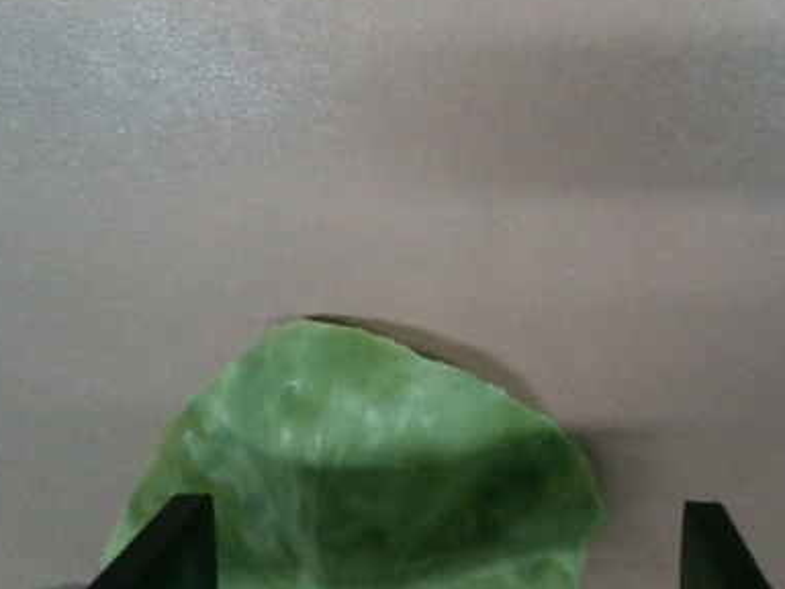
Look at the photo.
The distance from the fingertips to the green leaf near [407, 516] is 1.0 centimeters.
